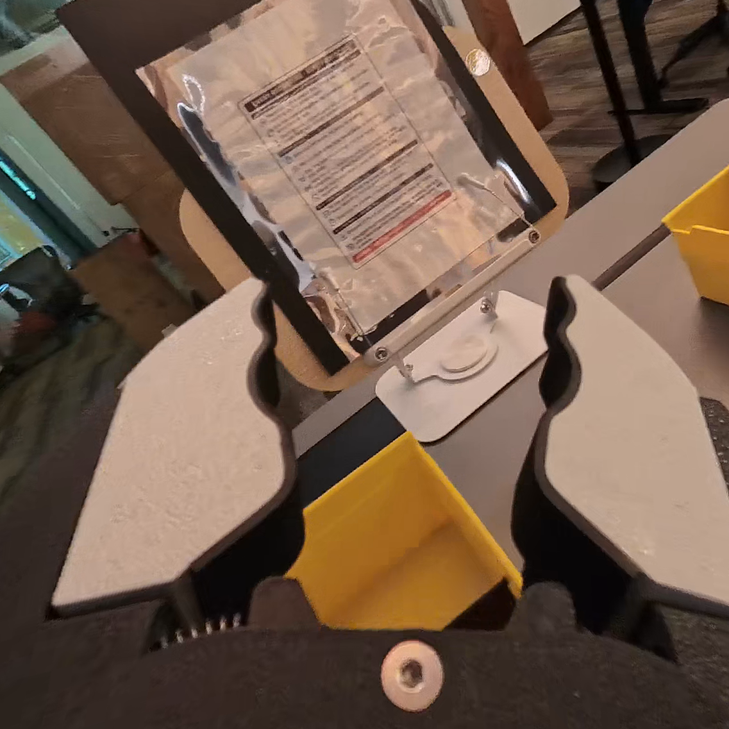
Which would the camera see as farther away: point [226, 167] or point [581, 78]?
Point [581, 78].
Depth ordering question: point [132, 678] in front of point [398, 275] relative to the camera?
Yes.
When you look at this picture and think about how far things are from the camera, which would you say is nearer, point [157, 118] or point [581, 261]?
Point [157, 118].
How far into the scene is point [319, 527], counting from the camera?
~44.7 cm.
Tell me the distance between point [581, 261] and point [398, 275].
~30.9 cm.
